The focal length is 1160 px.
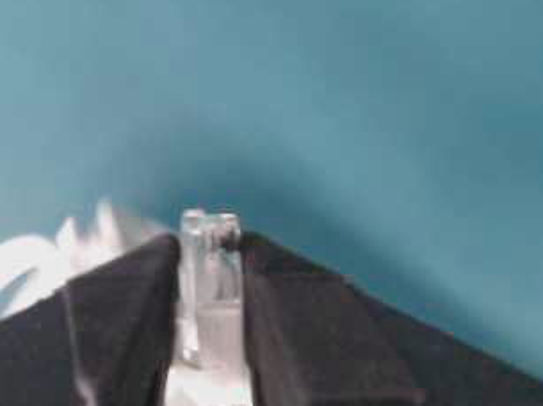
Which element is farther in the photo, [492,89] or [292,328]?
[492,89]

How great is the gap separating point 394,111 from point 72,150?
0.205 feet

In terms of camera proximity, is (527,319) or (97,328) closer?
(97,328)

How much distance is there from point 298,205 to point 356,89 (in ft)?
0.08

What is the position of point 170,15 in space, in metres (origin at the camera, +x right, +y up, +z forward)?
(-0.020, 0.036, 0.225)

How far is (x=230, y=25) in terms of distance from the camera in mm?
223

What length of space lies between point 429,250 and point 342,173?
2.2cm

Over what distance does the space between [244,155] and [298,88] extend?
1.6 centimetres

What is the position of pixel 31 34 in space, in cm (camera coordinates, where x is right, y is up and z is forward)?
(-4.7, 3.3, 22.8)

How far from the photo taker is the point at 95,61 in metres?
0.23

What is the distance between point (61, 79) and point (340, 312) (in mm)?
132

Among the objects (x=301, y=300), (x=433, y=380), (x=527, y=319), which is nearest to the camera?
(x=433, y=380)

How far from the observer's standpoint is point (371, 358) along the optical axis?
0.315 ft

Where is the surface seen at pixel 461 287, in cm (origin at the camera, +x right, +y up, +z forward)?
(3.5, -1.6, 21.5)

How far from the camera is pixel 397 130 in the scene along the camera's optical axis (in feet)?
0.72

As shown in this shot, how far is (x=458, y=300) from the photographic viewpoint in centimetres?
21.5

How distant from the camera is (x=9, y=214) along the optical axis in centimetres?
22.5

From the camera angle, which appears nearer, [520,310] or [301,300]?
[301,300]

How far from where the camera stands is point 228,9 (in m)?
0.22

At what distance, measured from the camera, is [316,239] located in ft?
0.72

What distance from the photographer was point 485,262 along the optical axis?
0.21m

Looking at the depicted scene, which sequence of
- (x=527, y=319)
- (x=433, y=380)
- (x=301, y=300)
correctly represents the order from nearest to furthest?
(x=433, y=380)
(x=301, y=300)
(x=527, y=319)
